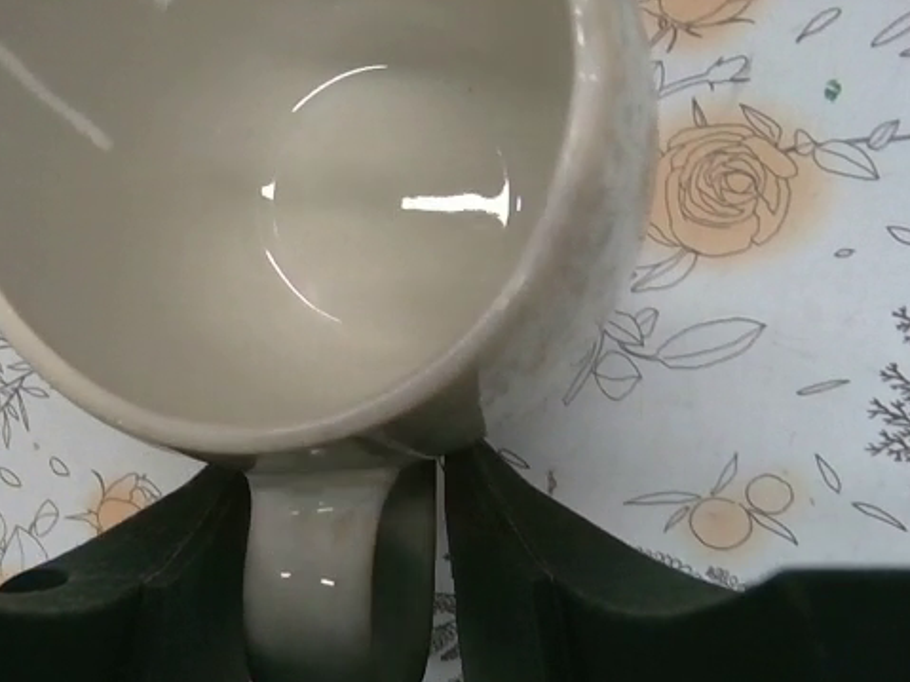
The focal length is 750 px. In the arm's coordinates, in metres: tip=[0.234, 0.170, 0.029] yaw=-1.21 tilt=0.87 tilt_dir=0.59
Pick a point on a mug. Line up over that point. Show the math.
Mug: at (295, 154)
Where the gripper would land: (358, 444)
Offset right in the image ≈ -0.009 m
Offset up in the image ≈ 0.056 m
Image right, in the arm's axes = (cos(yaw), sin(yaw)) = (cos(-1.21), sin(-1.21)) = (0.353, -0.936)
Image up, in the arm's axes = (-sin(yaw), cos(yaw)) = (0.936, 0.353)
Move = offset right · image right + offset up · image up = -0.009 · (0.353, -0.936) + 0.056 · (0.936, 0.353) = (0.049, 0.028) m
New position = tip + move = (0.234, 0.170) + (0.049, 0.028) = (0.283, 0.198) m
Length of the move = √(0.049² + 0.028²) = 0.056 m
Already lined up (within 0.02 m)? 0.056 ≥ 0.02, so no
